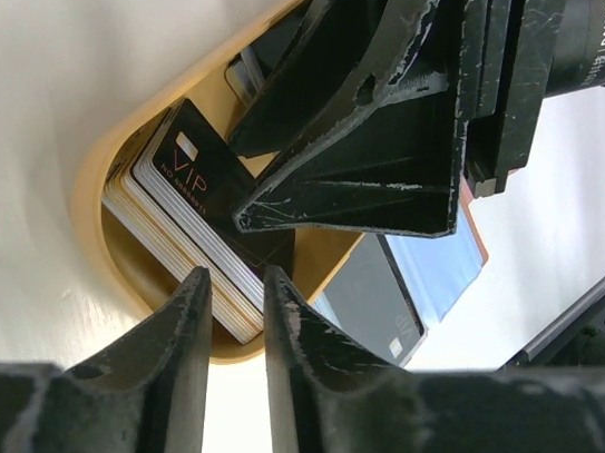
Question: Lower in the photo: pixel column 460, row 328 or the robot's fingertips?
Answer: pixel column 460, row 328

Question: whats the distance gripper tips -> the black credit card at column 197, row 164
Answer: 1.9 in

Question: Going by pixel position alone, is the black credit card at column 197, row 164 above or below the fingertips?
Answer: above

